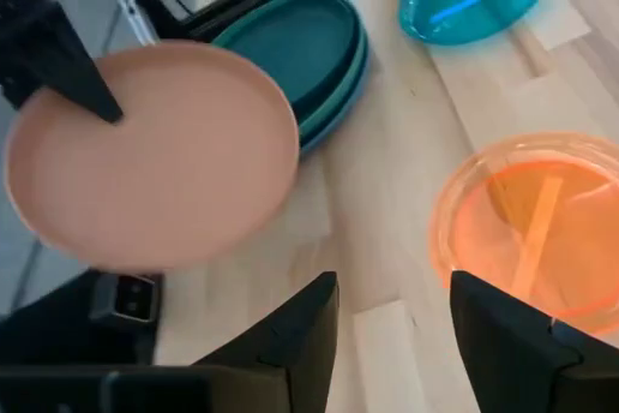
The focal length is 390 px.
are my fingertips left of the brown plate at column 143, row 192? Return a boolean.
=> false
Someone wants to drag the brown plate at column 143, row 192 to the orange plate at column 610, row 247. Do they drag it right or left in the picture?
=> right
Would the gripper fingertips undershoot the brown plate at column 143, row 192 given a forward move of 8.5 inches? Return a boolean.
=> false
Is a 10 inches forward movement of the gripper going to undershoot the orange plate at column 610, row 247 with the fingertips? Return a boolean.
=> false
